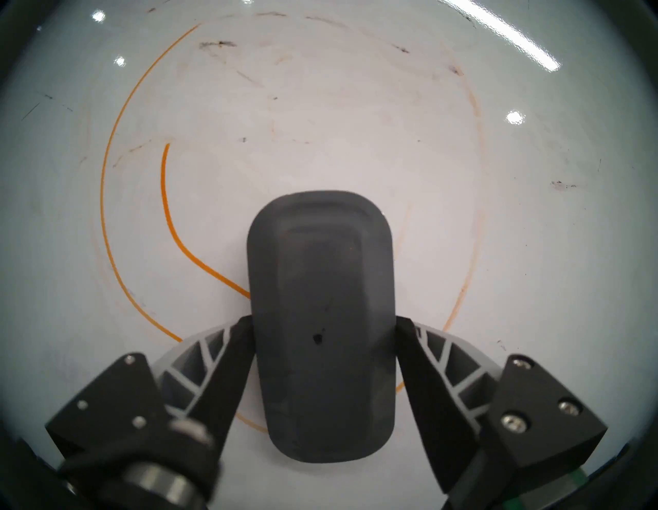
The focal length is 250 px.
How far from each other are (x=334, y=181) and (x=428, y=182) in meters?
0.046

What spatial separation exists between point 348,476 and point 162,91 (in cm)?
24.2

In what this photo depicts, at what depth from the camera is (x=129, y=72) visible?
0.357 feet

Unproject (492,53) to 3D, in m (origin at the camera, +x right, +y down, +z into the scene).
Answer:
(0.093, -0.112, 0.114)

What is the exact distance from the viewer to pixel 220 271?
0.396 feet

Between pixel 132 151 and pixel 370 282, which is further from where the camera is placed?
pixel 132 151

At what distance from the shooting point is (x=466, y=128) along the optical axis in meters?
0.118

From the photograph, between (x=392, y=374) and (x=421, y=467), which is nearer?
(x=392, y=374)

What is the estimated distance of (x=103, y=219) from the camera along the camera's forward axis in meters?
0.116

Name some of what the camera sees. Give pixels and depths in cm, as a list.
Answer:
- dark grey eraser (320, 301): 9.1 cm

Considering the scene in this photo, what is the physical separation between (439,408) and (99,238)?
0.172 metres

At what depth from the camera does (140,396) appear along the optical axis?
2.02 inches

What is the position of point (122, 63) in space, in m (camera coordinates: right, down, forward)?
(-0.116, -0.108, 0.108)

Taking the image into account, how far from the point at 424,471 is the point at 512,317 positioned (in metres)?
0.111

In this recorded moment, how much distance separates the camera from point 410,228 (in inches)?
4.79

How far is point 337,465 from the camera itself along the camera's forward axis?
13.3 centimetres

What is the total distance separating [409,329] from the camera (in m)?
0.093

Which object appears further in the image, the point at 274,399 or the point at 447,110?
the point at 447,110
